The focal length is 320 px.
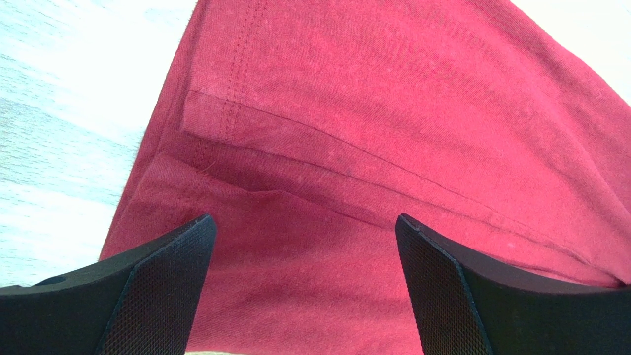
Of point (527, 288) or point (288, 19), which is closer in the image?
point (527, 288)

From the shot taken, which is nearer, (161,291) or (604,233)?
(161,291)

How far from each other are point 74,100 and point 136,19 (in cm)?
4.5

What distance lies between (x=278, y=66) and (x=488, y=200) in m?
0.170

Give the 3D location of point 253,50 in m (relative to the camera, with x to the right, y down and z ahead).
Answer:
(-0.032, -0.066, 0.160)

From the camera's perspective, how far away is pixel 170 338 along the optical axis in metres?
0.104

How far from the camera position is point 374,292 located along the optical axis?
20.4 cm

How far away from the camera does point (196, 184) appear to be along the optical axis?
16.1cm

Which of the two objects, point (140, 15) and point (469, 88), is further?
point (469, 88)

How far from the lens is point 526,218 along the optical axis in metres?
0.239

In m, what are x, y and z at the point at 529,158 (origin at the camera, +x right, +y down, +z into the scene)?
(0.154, -0.017, 0.231)

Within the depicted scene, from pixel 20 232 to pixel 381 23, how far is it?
8.07 inches

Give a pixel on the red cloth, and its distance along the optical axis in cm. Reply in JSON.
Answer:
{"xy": [385, 111], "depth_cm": 18.9}

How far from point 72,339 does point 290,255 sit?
0.406ft

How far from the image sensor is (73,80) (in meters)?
0.138

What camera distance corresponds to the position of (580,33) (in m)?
0.228

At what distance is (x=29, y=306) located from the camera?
2.14 inches

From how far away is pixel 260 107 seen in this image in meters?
0.165
